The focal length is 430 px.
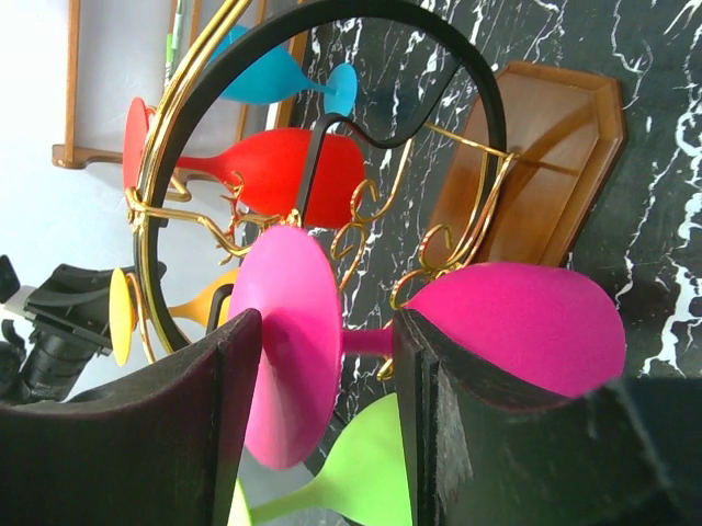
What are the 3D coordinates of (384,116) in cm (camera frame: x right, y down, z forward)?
(3.8, -17.3, 49.6)

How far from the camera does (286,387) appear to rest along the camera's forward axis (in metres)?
0.135

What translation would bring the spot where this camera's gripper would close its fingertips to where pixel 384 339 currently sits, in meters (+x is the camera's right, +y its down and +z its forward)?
(0.020, 0.009, 0.003)

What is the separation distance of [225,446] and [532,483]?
72 millimetres

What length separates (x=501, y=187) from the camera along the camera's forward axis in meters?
0.356

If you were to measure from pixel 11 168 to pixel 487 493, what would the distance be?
0.815m

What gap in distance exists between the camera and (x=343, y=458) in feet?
0.760

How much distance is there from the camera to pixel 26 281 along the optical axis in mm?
718

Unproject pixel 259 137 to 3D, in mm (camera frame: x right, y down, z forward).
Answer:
(-70, -99, 328)

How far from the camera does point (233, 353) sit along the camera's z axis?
0.106m

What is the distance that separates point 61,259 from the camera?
2.410 ft

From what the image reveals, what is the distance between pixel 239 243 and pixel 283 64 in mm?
471

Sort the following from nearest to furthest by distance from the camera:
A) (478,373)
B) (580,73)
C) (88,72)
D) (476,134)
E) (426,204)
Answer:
(478,373), (580,73), (476,134), (426,204), (88,72)

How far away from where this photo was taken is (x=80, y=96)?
0.651 meters

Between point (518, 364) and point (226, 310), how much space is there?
0.565 ft

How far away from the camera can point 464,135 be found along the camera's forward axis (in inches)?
15.34

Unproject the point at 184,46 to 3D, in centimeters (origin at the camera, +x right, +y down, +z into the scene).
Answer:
(-25.4, -33.6, 65.0)

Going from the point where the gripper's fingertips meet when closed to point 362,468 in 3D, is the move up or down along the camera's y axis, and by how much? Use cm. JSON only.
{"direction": "down", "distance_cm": 9.0}

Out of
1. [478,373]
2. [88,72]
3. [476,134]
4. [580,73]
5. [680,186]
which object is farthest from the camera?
[88,72]

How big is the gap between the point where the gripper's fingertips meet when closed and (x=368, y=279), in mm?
380

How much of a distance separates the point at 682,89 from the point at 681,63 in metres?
0.016

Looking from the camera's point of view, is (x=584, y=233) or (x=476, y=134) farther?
(x=476, y=134)

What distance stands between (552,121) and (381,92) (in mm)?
232

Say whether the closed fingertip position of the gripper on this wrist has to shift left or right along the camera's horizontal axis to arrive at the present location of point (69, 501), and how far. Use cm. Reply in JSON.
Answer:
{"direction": "left", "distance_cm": 2.4}

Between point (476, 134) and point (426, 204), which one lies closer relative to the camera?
point (476, 134)

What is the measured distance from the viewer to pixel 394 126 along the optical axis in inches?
19.00

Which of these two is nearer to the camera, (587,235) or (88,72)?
(587,235)
